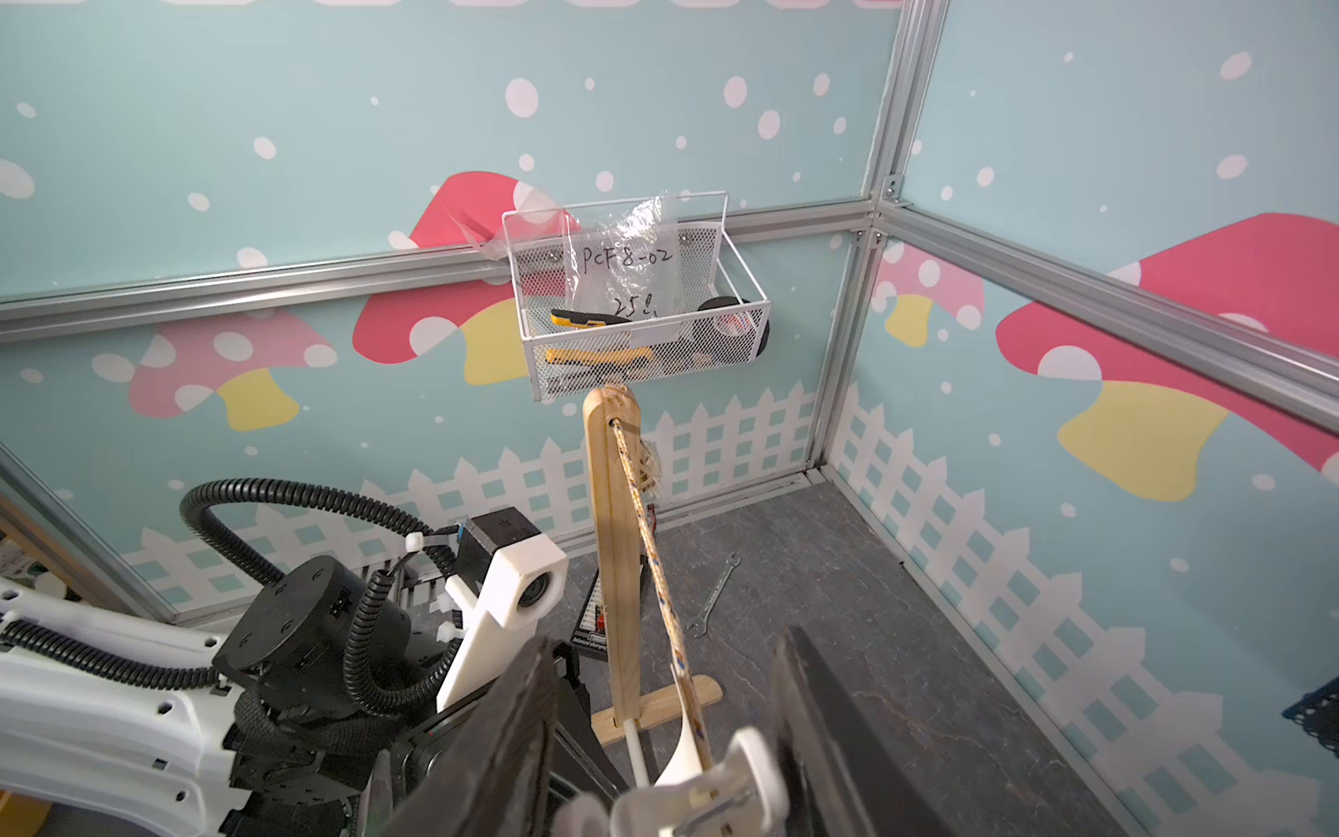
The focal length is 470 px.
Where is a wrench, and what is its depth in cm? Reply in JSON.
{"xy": [732, 562], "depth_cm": 69.2}
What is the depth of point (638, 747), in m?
0.50
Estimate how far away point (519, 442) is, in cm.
66.3
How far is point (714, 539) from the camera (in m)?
0.72
